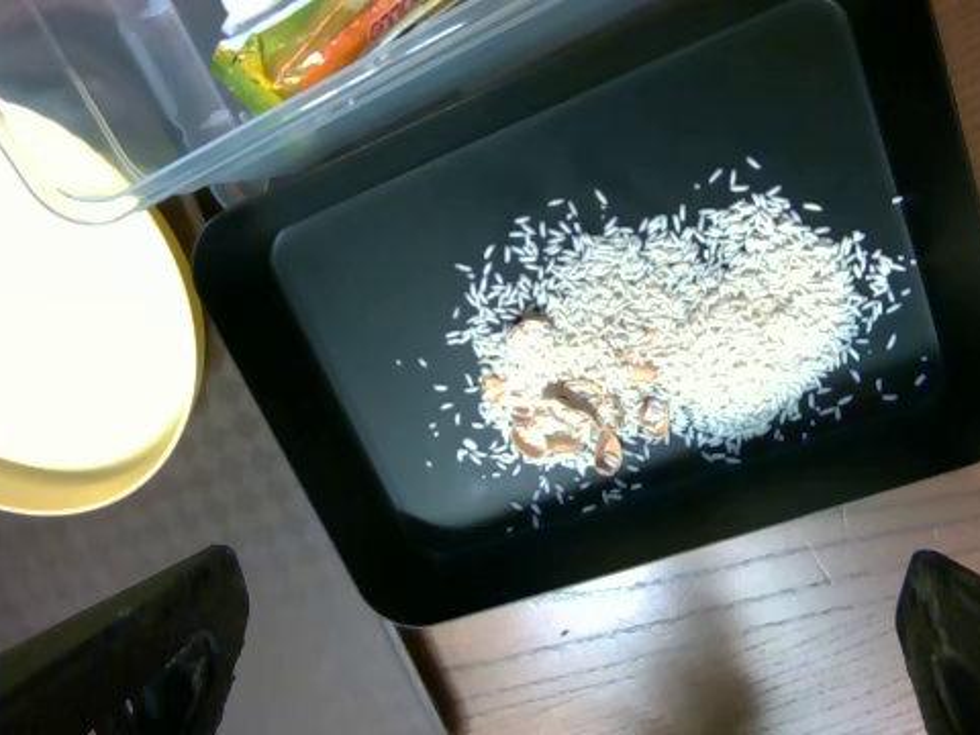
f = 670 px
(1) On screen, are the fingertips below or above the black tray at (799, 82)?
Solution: Below.
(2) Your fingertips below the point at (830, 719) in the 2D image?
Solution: No.
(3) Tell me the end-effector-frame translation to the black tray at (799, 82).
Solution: 8.6 cm right, then 6.5 cm up, then 19.4 cm forward.
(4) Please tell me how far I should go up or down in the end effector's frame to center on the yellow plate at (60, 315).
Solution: 3.3 cm down.
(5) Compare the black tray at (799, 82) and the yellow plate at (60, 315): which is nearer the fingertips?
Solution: The black tray.
